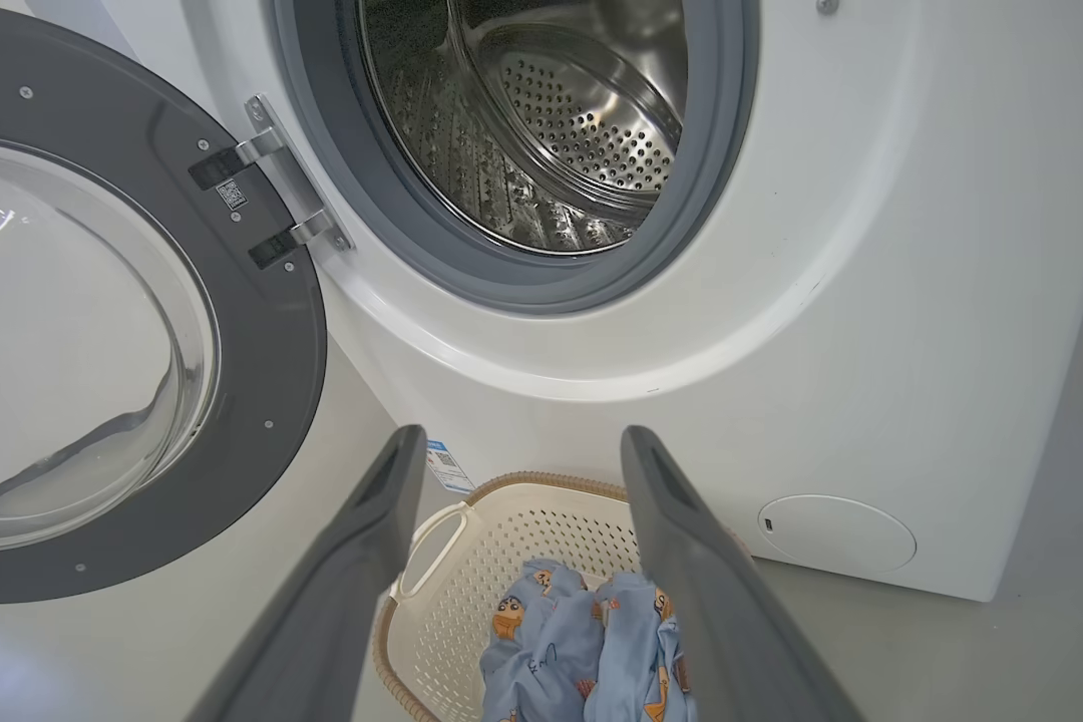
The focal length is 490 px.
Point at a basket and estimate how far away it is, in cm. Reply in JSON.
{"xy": [536, 514], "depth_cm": 48.2}
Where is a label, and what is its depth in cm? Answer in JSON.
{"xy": [448, 472], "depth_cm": 61.7}
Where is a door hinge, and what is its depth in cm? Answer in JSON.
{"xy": [234, 158], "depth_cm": 36.6}
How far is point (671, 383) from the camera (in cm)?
34.1
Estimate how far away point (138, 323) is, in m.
0.35
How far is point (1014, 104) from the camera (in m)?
0.16
